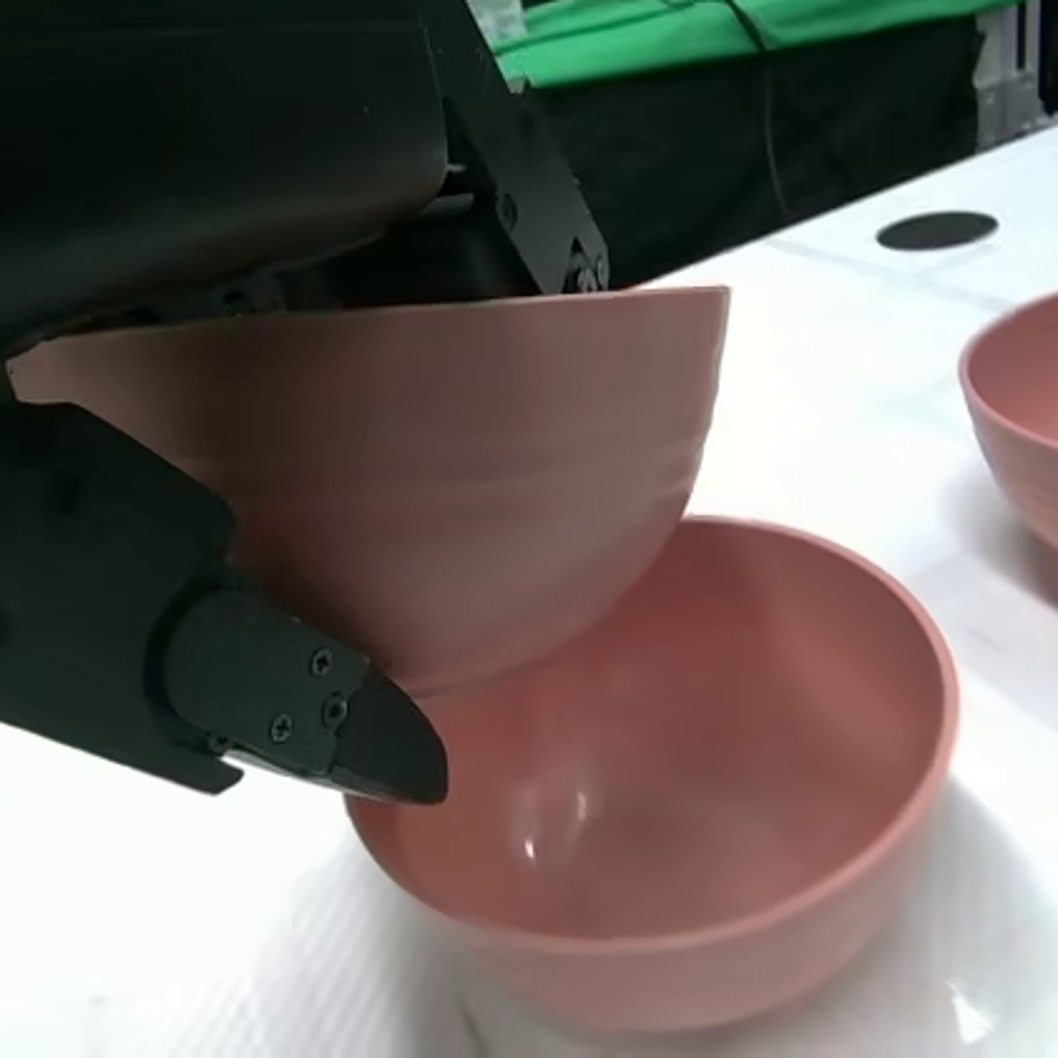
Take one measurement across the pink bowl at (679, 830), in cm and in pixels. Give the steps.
True size ≈ 10.4 cm
Opposite edges: (472, 955), (931, 625)
Apparent size = √((931 − 472)² + (955 − 625)²) = 565 px
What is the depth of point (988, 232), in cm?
51.1
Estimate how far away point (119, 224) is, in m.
0.066
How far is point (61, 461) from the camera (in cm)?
8.8
